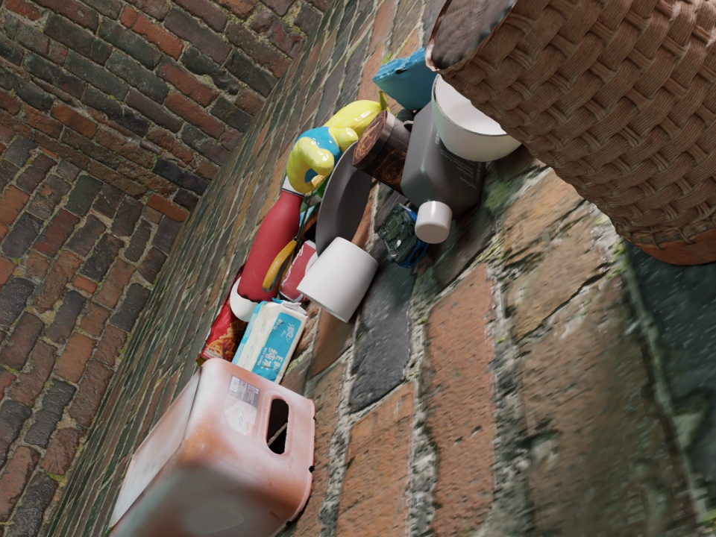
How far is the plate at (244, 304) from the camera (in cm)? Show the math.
Edge pixels: (239, 276), (248, 322)
Actual size ≈ 8.7 cm
Apparent size = √((248 − 239)² + (322 − 276)²) = 47 px
Focal length ≈ 680 px
Distance = focal length × actual size / apparent size = 680 × 8.7 / 47 = 125.9 cm
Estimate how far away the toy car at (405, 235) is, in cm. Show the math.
Edge pixels: (391, 209), (415, 264)
Actual size ≈ 7.2 cm
Apparent size = √((415 − 391)² + (264 − 209)²) = 60 px
Distance = focal length × actual size / apparent size = 680 × 7.2 / 60 = 81.6 cm
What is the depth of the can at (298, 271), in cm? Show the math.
Edge pixels: (306, 240), (293, 302)
Actual size ≈ 10.1 cm
Apparent size = √((306 − 293)² + (302 − 240)²) = 63 px
Distance = focal length × actual size / apparent size = 680 × 10.1 / 63 = 109.0 cm
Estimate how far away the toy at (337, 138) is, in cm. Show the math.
Edge pixels: (382, 91), (296, 192)
Actual size ≈ 21.8 cm
Apparent size = √((382 − 296)² + (192 − 91)²) = 133 px
Distance = focal length × actual size / apparent size = 680 × 21.8 / 133 = 111.5 cm
